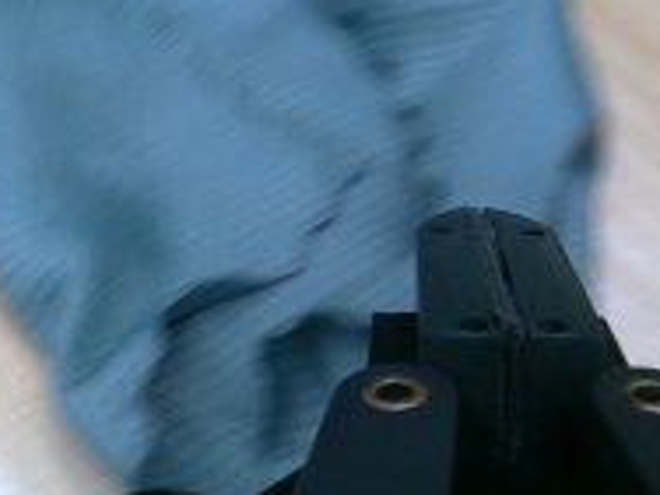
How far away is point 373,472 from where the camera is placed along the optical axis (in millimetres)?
62

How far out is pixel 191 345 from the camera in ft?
0.471

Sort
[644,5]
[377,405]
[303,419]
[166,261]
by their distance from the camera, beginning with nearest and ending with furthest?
[377,405] → [303,419] → [166,261] → [644,5]

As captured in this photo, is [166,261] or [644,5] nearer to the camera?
[166,261]

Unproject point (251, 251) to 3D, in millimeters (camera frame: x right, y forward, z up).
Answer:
(-15, 149, -1)

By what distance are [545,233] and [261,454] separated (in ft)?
0.186

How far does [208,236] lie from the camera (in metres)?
0.151

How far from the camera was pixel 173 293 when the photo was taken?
14.5 cm

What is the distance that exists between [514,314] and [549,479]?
18 millimetres

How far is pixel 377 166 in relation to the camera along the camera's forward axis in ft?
0.526

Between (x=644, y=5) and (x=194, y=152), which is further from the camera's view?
(x=644, y=5)

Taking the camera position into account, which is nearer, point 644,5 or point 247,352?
point 247,352

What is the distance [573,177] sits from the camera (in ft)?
0.519

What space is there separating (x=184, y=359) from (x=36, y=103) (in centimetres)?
6.4

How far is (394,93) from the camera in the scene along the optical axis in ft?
0.551

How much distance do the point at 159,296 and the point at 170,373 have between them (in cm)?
1.5

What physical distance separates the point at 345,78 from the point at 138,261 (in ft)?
0.196

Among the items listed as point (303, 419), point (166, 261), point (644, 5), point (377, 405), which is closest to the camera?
point (377, 405)

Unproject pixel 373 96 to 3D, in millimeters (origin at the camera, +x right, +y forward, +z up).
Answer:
(10, 167, 33)

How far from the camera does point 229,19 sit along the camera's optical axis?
0.175 meters

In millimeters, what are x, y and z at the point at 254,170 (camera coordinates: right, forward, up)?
(-15, 158, 16)

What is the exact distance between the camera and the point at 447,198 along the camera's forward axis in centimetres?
15.9

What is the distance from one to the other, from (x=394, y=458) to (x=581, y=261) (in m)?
0.100
